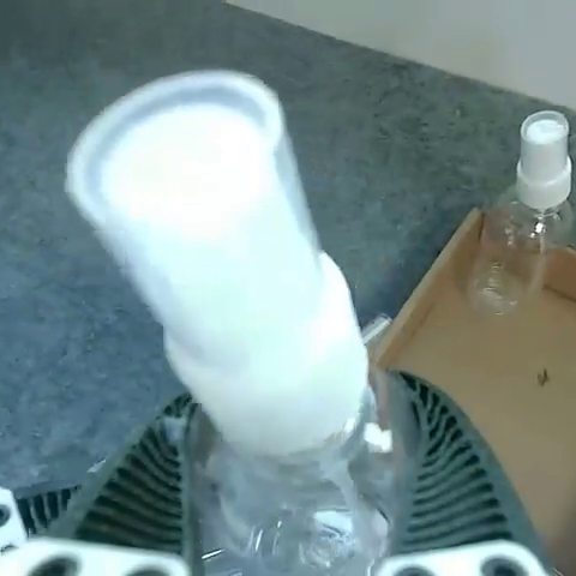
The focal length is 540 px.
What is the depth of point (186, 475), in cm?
9.0
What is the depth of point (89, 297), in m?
0.360
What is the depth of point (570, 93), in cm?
39.5
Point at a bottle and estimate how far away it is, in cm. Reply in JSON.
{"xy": [528, 222], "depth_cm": 25.9}
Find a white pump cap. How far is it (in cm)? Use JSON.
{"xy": [545, 168], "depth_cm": 22.3}
